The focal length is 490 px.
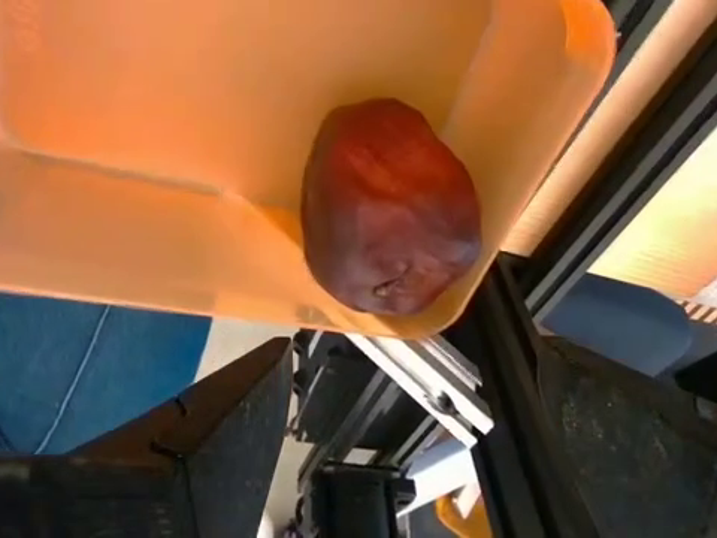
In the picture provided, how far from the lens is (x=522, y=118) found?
0.17 m

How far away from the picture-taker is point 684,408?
0.224 ft

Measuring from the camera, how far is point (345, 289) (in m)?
0.17

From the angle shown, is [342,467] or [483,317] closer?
[483,317]

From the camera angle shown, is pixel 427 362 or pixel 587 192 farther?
pixel 587 192

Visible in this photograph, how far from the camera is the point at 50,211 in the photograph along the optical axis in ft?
0.61

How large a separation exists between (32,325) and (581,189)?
470mm

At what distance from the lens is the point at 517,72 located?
0.17 meters

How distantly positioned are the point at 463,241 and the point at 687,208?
0.19m

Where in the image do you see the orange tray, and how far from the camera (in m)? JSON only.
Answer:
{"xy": [185, 135], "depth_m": 0.201}

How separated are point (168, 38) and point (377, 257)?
0.362 feet

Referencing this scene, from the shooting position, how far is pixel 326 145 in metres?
0.17

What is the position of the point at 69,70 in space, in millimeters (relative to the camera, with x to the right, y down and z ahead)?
(-106, -73, 178)

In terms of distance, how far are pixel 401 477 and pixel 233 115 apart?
362 mm

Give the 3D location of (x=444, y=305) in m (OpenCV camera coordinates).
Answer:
(0.034, 0.015, 0.193)

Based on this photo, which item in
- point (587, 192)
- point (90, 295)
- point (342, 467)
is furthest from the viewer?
point (342, 467)

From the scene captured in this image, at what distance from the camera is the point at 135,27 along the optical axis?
171mm

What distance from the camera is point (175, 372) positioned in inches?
20.34
